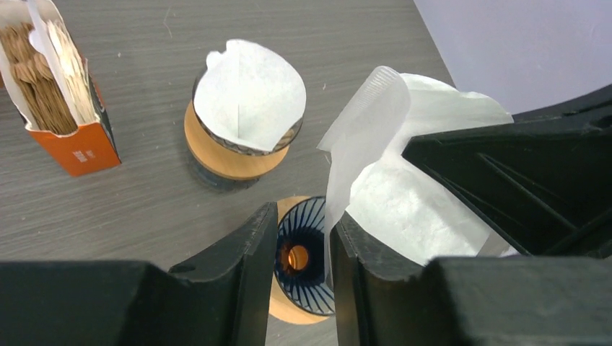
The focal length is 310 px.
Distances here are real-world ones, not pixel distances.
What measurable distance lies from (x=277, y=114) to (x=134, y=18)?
13.17 inches

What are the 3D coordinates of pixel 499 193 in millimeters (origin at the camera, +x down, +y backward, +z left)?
(9, -150, -94)

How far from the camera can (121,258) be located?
0.366 metres

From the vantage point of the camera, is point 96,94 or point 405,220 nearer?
point 405,220

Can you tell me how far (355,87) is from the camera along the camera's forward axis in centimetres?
58.0

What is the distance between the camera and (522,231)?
14.8cm

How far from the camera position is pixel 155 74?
0.446 m

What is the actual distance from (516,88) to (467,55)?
5.20 inches

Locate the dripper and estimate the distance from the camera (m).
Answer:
(299, 277), 0.308 m

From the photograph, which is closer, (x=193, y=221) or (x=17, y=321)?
(x=17, y=321)

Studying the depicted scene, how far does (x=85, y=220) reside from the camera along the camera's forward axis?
0.361m

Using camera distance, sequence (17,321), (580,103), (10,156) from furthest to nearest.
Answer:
(10,156) → (580,103) → (17,321)

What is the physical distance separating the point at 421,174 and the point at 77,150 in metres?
0.321

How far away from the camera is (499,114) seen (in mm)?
145

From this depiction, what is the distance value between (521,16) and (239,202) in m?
0.630

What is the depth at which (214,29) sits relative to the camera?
50.5 centimetres

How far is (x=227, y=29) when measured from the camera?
0.514m

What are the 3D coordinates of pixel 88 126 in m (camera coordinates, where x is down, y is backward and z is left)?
(-0.043, -0.276, 0.195)

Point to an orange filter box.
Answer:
(61, 108)
